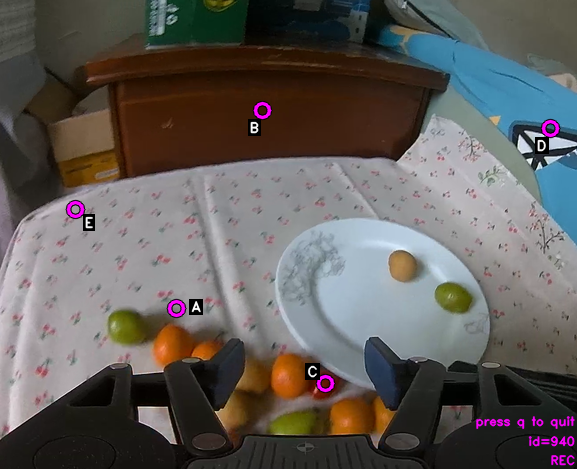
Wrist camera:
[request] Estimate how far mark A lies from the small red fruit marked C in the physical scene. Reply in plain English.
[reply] It comes to 136 mm.
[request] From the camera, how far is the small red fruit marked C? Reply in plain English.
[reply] 205 mm, roughly.
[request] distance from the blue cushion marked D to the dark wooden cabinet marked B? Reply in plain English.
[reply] About 351 mm apart.
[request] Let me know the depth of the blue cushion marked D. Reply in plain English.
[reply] Roughly 274 mm.
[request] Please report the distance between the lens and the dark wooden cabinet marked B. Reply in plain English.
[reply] The depth is 400 mm.
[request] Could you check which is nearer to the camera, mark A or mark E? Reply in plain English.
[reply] Mark A is in front.
